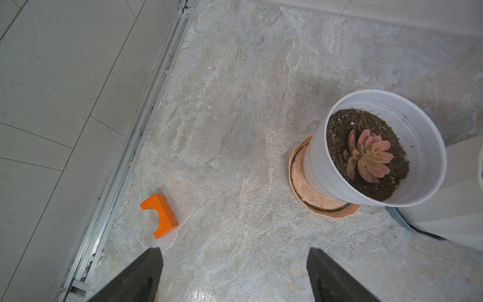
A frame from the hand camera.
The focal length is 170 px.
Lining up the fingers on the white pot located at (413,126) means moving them 0.22 m right and 0.03 m up.
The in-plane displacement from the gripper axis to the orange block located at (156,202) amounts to 0.12 m left and 0.09 m down.
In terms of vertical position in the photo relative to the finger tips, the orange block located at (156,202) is further up.
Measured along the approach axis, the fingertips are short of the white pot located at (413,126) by 0.14 m.
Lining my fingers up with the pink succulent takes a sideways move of 0.16 m right.
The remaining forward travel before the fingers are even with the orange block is 0.15 m.
